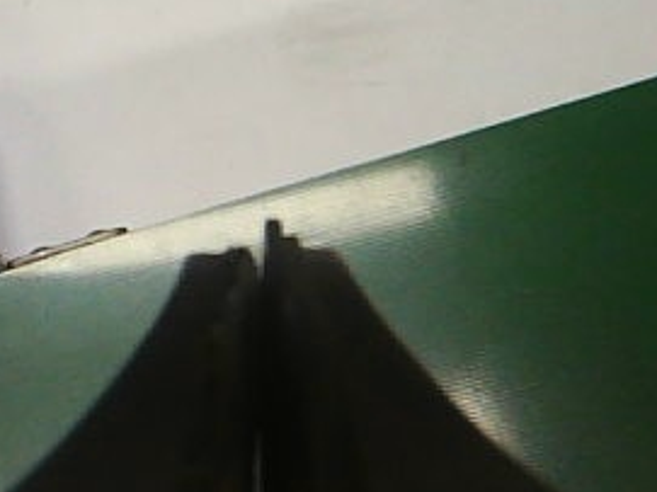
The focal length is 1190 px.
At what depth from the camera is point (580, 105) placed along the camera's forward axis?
1.036 feet

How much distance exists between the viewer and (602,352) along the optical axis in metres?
0.30

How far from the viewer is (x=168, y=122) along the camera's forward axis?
1.257ft

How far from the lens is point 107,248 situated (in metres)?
0.31

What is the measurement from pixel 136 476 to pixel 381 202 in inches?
9.40

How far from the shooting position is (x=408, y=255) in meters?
0.31

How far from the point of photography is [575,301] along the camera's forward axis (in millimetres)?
307

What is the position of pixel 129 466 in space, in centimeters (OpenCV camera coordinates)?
(-1.2, 1.3, 7.5)

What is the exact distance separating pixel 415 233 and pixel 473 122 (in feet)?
0.29

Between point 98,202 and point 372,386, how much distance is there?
0.30m

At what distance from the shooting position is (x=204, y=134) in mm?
382

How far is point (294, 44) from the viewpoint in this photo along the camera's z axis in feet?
1.28

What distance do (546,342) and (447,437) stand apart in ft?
0.75

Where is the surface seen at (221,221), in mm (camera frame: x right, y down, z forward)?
(-27, -6, 308)

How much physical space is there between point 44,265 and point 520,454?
0.412ft

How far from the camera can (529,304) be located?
30.7 cm

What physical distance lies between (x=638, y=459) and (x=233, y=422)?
9.28 inches

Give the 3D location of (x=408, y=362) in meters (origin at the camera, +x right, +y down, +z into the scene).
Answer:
(0.006, 0.008, 0.091)
